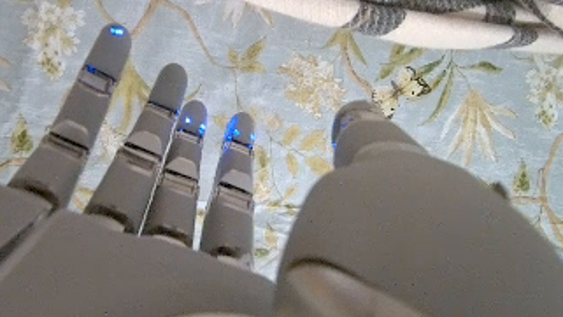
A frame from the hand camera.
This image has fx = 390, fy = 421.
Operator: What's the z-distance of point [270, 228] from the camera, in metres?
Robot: 0.534
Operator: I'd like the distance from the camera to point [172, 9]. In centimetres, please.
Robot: 46.6
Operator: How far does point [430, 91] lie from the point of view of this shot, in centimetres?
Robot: 58.6
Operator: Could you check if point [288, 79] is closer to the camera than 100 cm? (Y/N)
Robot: Y
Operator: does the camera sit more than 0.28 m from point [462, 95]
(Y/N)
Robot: Y
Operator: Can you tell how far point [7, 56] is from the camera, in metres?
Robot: 0.410
